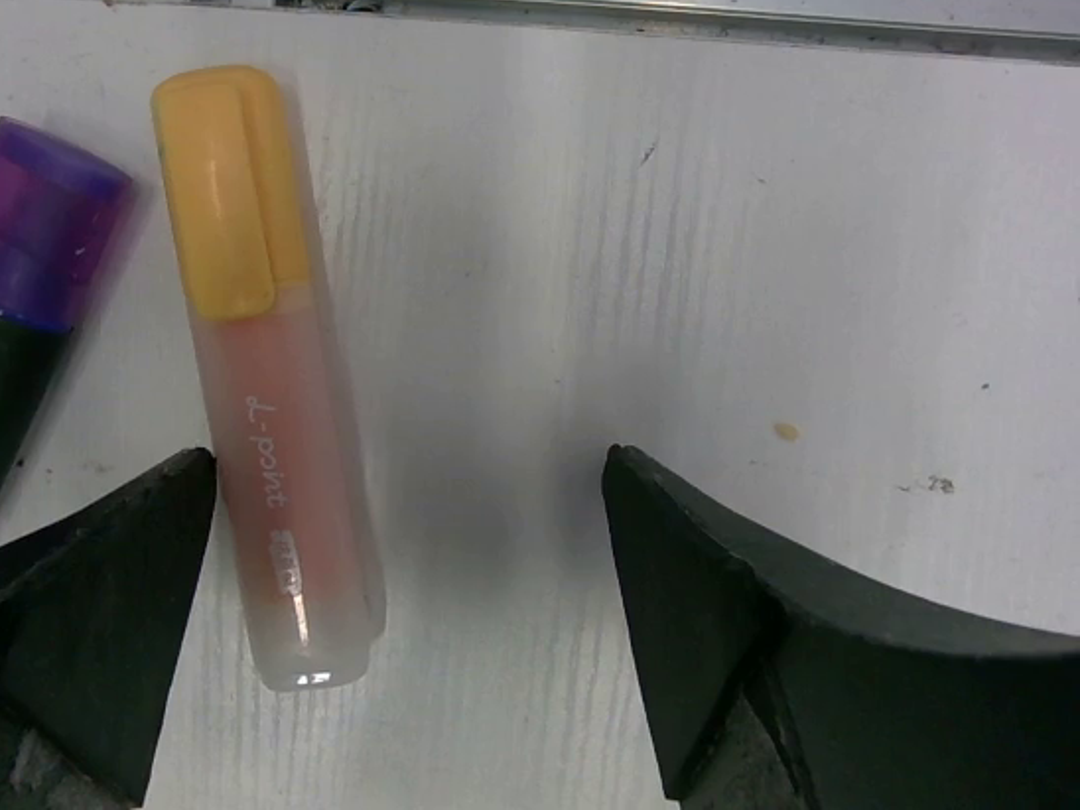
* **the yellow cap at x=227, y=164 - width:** 2 cm
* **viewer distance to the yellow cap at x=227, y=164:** 14 cm
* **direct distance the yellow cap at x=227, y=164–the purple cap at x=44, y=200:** 3 cm
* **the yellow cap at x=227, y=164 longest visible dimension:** 5 cm
